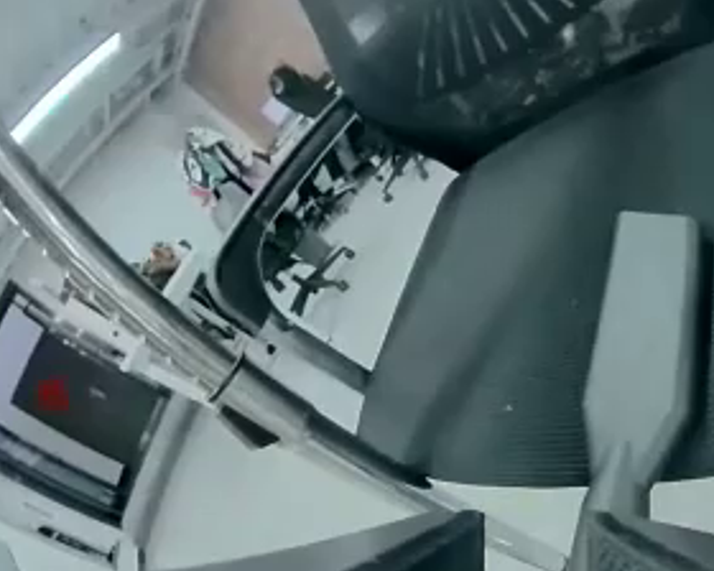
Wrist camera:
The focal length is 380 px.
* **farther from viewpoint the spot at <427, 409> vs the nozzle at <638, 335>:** the spot at <427, 409>
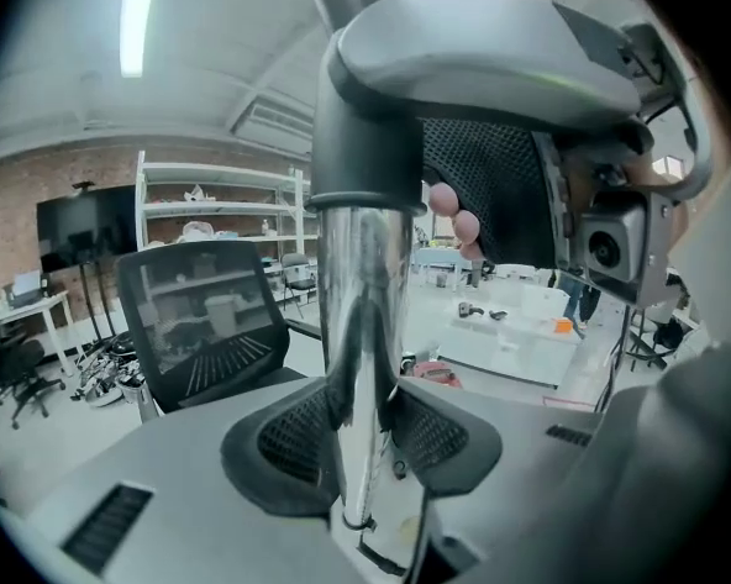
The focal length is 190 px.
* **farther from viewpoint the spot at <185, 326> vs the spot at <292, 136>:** the spot at <292, 136>
